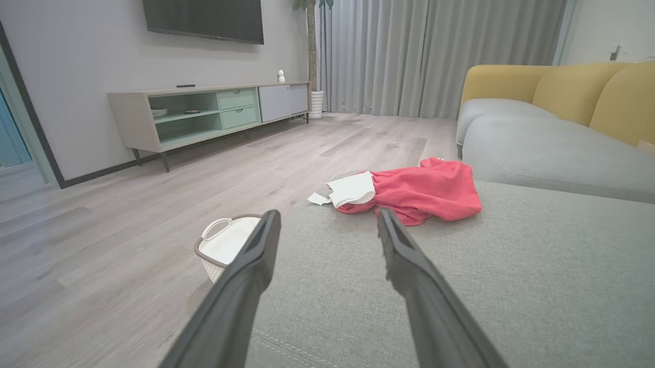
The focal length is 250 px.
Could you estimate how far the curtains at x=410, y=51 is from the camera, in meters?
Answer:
roughly 3.441 m
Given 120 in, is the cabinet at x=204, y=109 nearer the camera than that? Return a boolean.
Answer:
true
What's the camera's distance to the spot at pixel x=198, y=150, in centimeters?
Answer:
roughly 214.9 cm
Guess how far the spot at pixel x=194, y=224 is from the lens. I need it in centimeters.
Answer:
roughly 108.4 cm
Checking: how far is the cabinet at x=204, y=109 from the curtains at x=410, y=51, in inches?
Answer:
roughly 114.1 in
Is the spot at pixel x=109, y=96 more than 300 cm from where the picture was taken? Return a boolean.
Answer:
false
